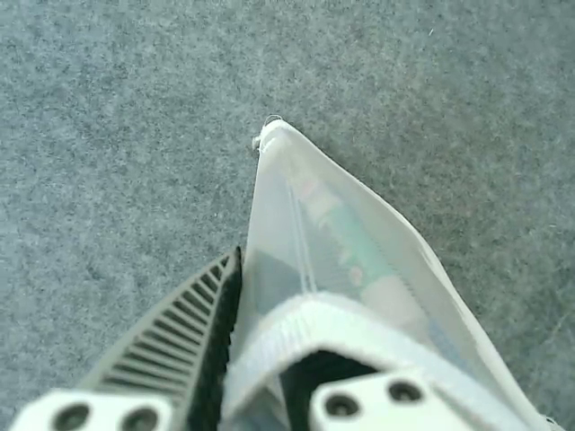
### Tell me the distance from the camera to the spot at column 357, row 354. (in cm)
8.7

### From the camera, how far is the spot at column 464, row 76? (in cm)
28.5

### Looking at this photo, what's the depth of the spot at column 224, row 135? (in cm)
26.4

